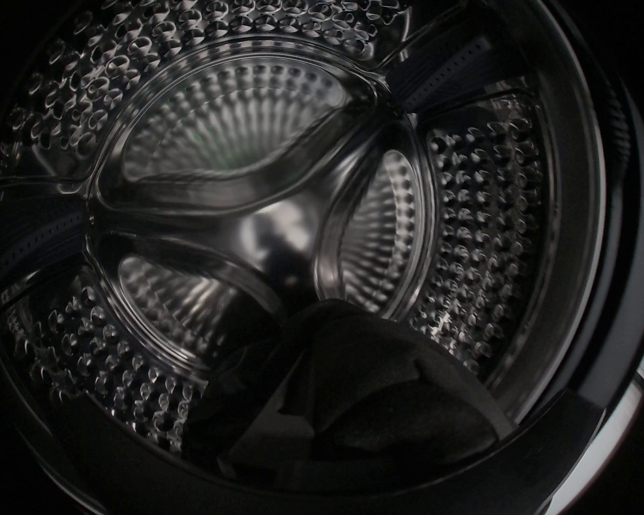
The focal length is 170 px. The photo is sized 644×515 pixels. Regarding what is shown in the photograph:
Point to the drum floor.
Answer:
(158, 402)

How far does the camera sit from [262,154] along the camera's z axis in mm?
151

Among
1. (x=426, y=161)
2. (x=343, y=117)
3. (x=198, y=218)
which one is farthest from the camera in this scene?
(x=426, y=161)

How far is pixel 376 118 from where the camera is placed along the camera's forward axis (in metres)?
0.187

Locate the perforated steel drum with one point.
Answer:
(469,202)

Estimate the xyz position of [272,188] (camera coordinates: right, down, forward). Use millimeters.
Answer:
(-46, -64, 152)

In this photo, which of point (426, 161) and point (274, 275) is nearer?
point (274, 275)

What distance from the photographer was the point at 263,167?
14.7 cm

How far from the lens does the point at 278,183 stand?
0.153 metres

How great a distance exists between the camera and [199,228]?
0.146 m

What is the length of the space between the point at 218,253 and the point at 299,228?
0.085 meters

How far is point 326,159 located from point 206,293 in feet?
0.621

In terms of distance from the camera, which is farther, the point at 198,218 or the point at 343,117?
the point at 343,117

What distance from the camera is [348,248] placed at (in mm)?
198

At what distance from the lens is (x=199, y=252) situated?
152 millimetres

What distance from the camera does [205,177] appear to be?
135 mm

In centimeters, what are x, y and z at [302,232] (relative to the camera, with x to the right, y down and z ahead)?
(-2.0, -2.4, 16.8)

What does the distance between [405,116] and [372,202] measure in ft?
0.488

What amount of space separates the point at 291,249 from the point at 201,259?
9.3 centimetres
